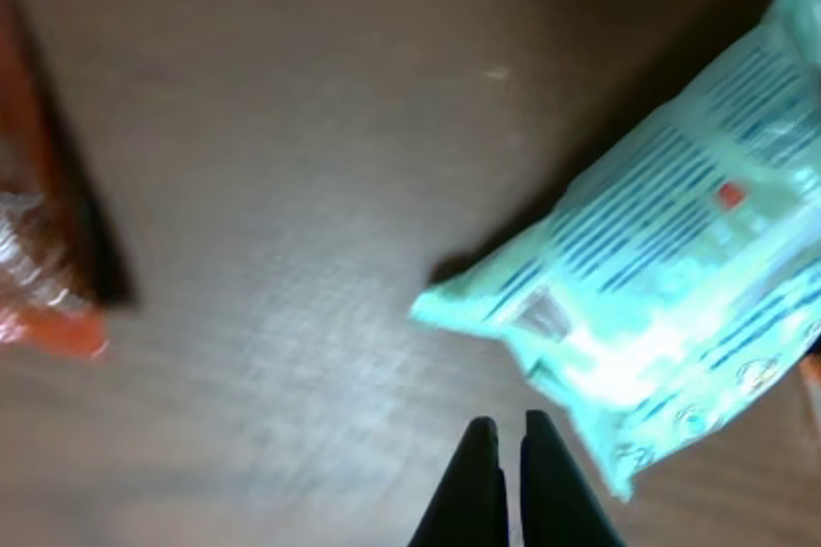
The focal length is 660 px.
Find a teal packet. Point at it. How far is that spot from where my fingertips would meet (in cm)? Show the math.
Where the fingertips would meet: pixel (495, 469), depth ≈ 9.5 cm
Teal packet: pixel (733, 239), depth ≈ 14.9 cm
Forward = object depth - fingertip depth = 14.9 - 9.5 = 5.4 cm
Right of the fingertips ≈ 5.4 cm
Down from the fingertips ≈ -3.3 cm
Total distance = sqrt(forward^2 + right^2 + down^2) = sqrt(5.4^2 + 5.4^2 + (-3.3)^2) = 8.3 cm
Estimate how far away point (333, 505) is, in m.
0.207
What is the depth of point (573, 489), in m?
0.069
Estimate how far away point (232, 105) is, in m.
0.177
